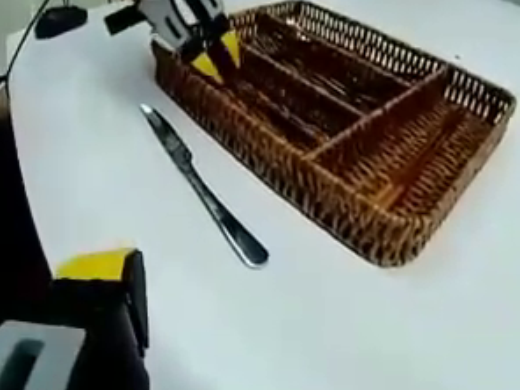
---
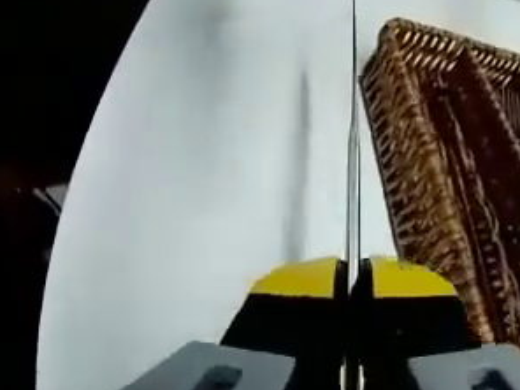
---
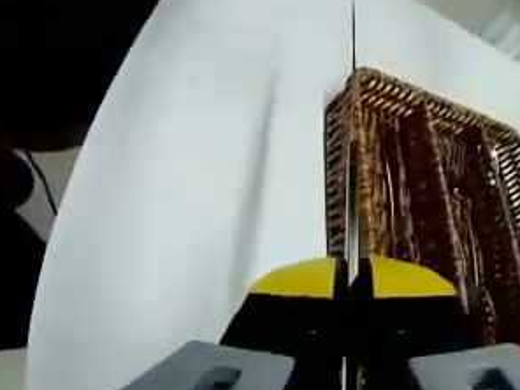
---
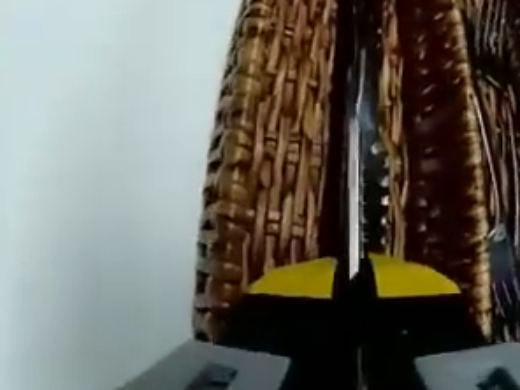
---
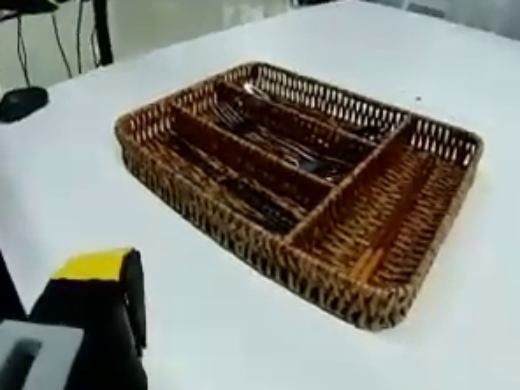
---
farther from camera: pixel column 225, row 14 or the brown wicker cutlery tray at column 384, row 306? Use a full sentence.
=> In this photo, of pixel column 225, row 14 and the brown wicker cutlery tray at column 384, row 306, the more distant one is pixel column 225, row 14.
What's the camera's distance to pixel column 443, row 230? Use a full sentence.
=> The distance from the camera to pixel column 443, row 230 is 10.7 in.
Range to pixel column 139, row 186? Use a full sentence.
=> In this image, the depth of pixel column 139, row 186 is roughly 15.7 in.
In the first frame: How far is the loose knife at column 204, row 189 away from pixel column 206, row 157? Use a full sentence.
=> The vector from the loose knife at column 204, row 189 to pixel column 206, row 157 has a length of 1.5 in.
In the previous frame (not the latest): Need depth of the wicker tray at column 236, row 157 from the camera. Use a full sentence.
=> The camera is separated from the wicker tray at column 236, row 157 by 3.7 in.
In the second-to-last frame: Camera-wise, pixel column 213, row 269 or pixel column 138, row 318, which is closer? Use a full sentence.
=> Of pixel column 213, row 269 and pixel column 138, row 318, the lower depth value goes to pixel column 213, row 269.
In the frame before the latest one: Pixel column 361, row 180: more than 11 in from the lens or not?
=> nope
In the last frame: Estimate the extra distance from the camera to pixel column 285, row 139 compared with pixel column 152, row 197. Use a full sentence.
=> Compared with pixel column 152, row 197, pixel column 285, row 139 is farther from the lens by 2.5 in.
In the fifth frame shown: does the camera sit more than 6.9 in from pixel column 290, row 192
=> yep
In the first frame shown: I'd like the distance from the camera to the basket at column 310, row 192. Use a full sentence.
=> The distance from the camera to the basket at column 310, row 192 comes out to 10.7 in.
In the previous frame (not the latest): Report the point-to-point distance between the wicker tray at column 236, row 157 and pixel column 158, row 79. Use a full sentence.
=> The actual distance between the wicker tray at column 236, row 157 and pixel column 158, row 79 is close to 2.9 in.
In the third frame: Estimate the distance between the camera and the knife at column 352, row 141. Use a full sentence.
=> The range from the camera to the knife at column 352, row 141 is 10.6 in.
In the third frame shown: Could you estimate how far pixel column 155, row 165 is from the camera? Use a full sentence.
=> The camera is separated from pixel column 155, row 165 by 10.2 in.
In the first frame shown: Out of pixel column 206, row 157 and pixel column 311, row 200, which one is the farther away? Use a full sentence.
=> Of pixel column 206, row 157 and pixel column 311, row 200, the more remote from the camera is pixel column 206, row 157.
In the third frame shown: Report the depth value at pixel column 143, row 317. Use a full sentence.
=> From where the picture was taken, pixel column 143, row 317 is about 8.5 in away.
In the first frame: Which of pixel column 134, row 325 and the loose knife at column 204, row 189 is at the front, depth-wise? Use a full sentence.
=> Of the two, pixel column 134, row 325 and the loose knife at column 204, row 189, the one nearest the camera is pixel column 134, row 325.
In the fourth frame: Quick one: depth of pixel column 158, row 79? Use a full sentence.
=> The camera is separated from pixel column 158, row 79 by 5.7 in.
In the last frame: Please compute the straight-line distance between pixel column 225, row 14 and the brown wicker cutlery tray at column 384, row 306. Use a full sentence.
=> Measured in 3D, the distance from pixel column 225, row 14 to the brown wicker cutlery tray at column 384, row 306 is 149.9 in.
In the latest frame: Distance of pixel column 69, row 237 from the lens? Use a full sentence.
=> From where the picture was taken, pixel column 69, row 237 is about 13.4 in away.
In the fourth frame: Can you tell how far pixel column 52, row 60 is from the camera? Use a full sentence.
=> The distance between the lens and pixel column 52, row 60 is 5.3 in.
